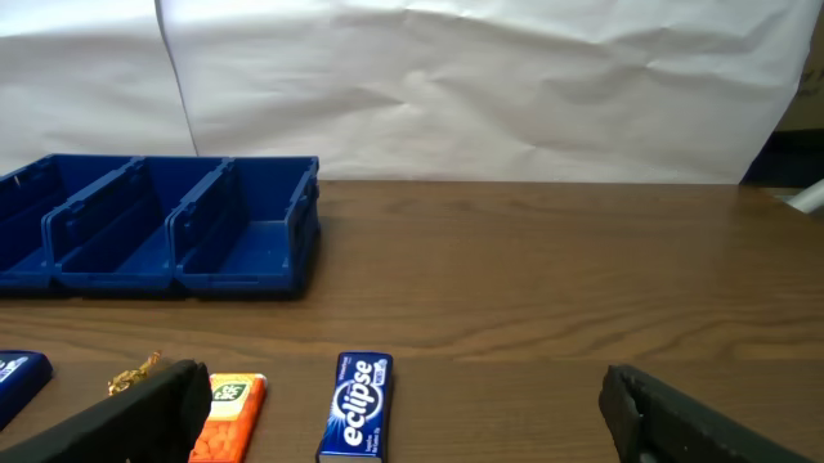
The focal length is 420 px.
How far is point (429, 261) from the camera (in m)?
0.43
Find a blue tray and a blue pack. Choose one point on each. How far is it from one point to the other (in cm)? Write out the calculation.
Blue tray: pixel (121, 224), depth ≈ 41.6 cm
Blue pack: pixel (353, 443), depth ≈ 23.6 cm
Offset across the image ≈ 28.5 cm
Depth offset = 41.6 - 23.6 = 18.0 cm
Total distance = √(offset across the image² + depth offset²) = √(28.5² + 18.0²) = 33.7 cm
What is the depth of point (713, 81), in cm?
53.9
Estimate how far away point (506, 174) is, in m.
0.59
